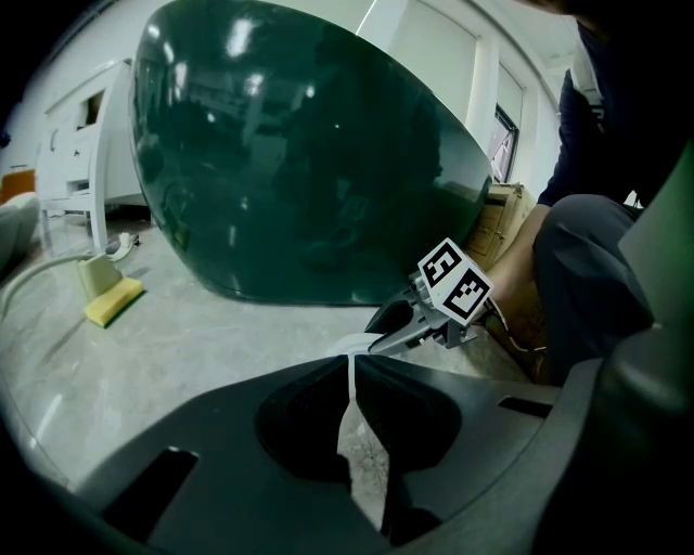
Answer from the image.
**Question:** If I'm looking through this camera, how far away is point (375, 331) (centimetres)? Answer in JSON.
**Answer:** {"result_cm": 28.2}

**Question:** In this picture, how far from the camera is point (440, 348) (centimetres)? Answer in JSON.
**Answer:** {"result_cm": 40.8}

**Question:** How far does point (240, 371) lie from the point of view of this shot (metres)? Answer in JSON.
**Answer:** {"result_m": 0.212}

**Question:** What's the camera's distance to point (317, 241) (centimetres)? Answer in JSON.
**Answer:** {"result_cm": 30.9}

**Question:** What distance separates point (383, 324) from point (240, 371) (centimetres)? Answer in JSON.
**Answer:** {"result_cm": 25.4}

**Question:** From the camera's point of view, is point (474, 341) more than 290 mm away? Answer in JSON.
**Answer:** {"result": true}

